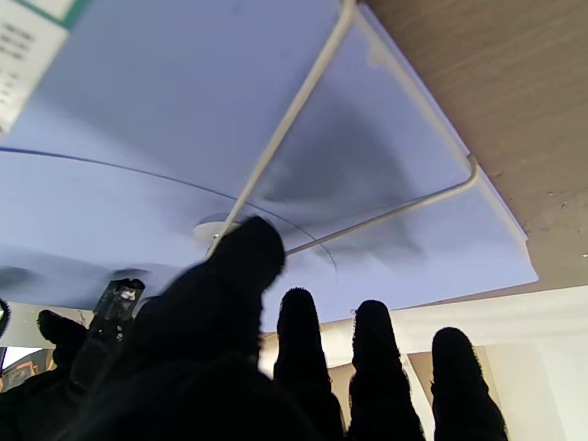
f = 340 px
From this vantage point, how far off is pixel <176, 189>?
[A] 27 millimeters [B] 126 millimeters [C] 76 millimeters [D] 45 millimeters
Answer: B
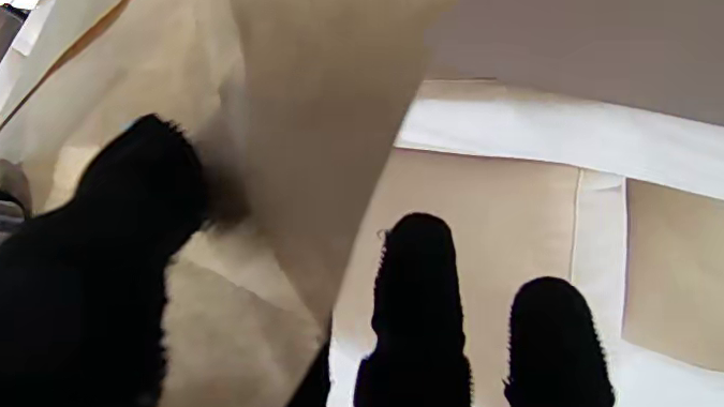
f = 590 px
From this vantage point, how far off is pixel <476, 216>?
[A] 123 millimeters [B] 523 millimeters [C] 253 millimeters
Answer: B
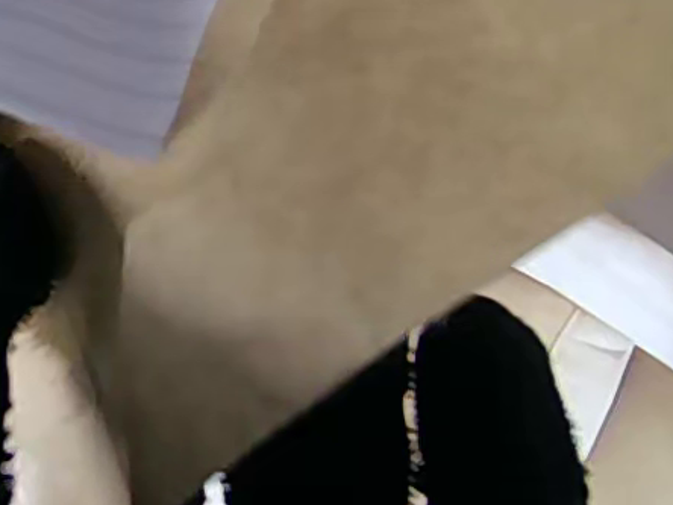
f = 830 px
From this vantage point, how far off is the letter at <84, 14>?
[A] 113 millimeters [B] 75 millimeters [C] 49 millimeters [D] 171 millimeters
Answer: A
